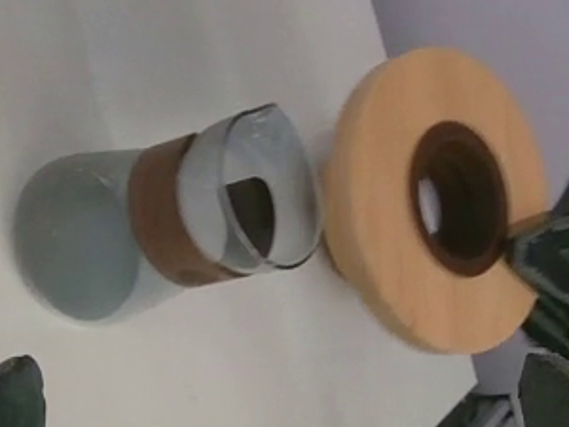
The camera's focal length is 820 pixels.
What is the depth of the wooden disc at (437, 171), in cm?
32.1
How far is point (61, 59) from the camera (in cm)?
44.1
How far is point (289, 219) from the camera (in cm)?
35.6
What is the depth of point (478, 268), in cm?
32.4
